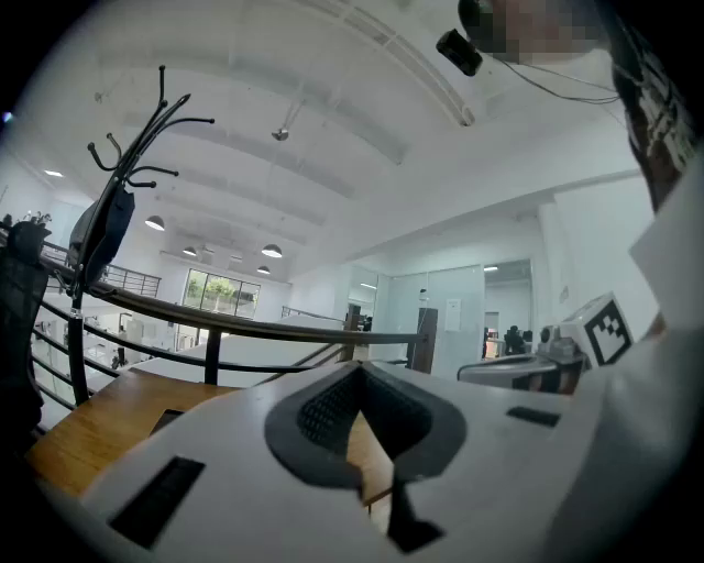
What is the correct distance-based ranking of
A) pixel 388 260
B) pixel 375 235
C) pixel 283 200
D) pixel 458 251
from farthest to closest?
pixel 388 260
pixel 283 200
pixel 458 251
pixel 375 235

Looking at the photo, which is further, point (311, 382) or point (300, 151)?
point (300, 151)

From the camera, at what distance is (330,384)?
0.078m

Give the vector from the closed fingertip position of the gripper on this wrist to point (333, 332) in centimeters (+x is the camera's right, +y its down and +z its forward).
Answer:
(-13.2, 25.8, 85.3)

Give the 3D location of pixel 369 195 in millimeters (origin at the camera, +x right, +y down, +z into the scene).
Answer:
(286, -1694, 3064)

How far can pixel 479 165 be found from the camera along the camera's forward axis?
4.219 ft

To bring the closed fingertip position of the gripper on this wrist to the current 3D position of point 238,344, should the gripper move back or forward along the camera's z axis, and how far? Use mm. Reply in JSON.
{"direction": "forward", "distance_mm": 1571}

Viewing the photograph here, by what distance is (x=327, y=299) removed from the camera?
3948mm

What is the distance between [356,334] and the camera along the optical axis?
1057mm

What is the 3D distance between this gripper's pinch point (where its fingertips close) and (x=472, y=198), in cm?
186.3

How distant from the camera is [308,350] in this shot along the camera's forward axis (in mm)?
2228

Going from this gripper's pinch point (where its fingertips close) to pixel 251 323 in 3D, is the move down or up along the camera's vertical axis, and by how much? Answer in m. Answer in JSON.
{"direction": "down", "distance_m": 0.154}

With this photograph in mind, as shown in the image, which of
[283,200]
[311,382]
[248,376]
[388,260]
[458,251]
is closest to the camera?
[311,382]

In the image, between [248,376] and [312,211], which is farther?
[312,211]

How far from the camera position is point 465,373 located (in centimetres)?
15.4

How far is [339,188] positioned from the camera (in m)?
3.402

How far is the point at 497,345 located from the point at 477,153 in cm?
553.0

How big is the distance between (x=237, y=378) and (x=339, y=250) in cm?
284.0

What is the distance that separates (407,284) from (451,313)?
1.444 m

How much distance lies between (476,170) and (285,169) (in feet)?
11.063

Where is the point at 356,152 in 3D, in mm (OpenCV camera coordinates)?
(42, -2268, 2503)

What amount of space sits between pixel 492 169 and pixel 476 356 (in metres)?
2.978

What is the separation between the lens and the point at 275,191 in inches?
140.78

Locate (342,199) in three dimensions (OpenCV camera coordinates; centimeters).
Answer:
(-28.6, -195.1, 374.7)

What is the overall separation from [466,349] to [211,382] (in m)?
3.637

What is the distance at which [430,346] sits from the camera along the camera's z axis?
154.6cm

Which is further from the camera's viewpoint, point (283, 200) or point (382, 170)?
point (283, 200)
